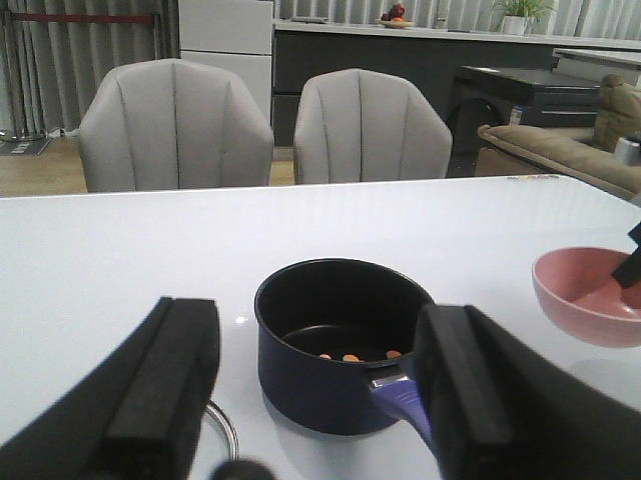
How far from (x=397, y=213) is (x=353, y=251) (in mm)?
177

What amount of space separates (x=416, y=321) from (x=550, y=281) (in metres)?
0.157

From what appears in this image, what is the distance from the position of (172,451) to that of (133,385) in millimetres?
12

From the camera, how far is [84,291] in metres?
0.590

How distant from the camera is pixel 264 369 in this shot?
437 millimetres

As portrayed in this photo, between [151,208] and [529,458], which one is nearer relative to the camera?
[529,458]

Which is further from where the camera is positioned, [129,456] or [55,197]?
[55,197]

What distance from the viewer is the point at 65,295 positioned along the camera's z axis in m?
0.581

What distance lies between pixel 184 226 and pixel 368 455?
0.480m

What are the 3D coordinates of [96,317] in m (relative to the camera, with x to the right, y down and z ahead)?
(-0.248, 0.110, 0.545)

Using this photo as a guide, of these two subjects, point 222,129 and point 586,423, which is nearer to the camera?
point 586,423

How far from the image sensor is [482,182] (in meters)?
1.071

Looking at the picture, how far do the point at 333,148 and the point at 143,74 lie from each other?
535 mm

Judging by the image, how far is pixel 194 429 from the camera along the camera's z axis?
8.8 centimetres

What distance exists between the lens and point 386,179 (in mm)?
1473

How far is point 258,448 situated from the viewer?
403 mm

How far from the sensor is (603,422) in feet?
0.226

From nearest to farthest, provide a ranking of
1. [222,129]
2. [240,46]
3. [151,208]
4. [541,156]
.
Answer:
1. [151,208]
2. [222,129]
3. [541,156]
4. [240,46]

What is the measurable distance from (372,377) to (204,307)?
0.304 m

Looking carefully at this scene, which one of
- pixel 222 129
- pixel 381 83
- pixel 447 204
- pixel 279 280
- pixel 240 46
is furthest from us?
pixel 240 46

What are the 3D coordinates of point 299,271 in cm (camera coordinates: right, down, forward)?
(-2.2, 5.6, 51.1)

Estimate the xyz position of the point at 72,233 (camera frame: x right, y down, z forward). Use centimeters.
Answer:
(-36.3, 2.3, 72.3)

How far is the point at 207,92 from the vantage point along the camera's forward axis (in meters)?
1.313
